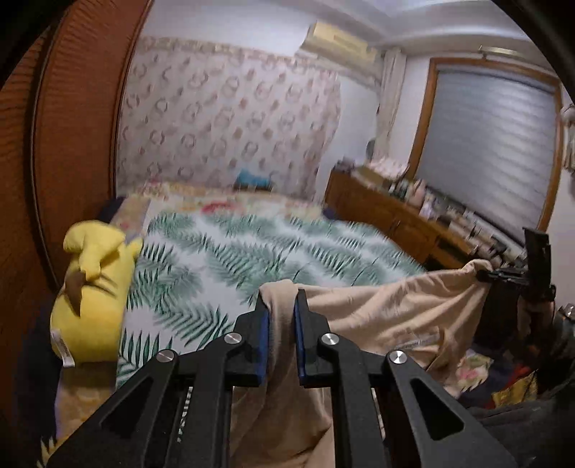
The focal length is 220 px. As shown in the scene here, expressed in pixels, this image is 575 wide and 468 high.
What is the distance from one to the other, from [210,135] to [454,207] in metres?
2.191

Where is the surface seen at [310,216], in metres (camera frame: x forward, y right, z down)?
(1.433, 0.181, -0.163)

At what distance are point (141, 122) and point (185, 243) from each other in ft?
6.067

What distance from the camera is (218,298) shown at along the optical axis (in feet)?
0.980

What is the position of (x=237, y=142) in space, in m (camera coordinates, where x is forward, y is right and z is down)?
(1.896, -0.416, -0.926)

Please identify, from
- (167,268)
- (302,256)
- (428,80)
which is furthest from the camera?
(428,80)

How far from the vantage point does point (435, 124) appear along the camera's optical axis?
1.472 metres

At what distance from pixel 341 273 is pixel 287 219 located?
0.763 feet

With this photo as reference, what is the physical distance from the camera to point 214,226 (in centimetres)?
47.3

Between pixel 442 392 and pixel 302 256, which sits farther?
pixel 302 256

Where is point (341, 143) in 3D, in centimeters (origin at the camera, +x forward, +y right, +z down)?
(217.5, 64.2, -105.8)

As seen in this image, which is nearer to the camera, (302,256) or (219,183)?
(302,256)

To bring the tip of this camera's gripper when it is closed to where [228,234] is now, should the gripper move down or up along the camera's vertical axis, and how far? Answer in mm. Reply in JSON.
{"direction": "up", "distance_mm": 51}

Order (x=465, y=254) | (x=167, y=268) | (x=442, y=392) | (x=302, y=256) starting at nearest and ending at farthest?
(x=442, y=392) → (x=167, y=268) → (x=302, y=256) → (x=465, y=254)

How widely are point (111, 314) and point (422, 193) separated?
1979 millimetres

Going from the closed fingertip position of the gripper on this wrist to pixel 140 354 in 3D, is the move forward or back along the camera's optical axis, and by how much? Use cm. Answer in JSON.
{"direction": "forward", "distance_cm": 5.4}

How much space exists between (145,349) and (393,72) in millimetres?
2650

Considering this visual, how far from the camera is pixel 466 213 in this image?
126.6 centimetres

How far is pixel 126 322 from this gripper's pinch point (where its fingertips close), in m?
0.219

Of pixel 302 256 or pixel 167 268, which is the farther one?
pixel 302 256

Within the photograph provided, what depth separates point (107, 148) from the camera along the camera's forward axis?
0.800 meters

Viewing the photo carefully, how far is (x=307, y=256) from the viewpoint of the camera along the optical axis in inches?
17.99

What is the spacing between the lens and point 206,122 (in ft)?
5.564

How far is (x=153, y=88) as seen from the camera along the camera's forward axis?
52.70 inches

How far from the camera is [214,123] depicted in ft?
5.672

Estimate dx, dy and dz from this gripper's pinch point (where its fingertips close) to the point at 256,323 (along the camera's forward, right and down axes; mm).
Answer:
(-45, -10, -2)

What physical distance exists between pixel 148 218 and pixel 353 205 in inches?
66.99
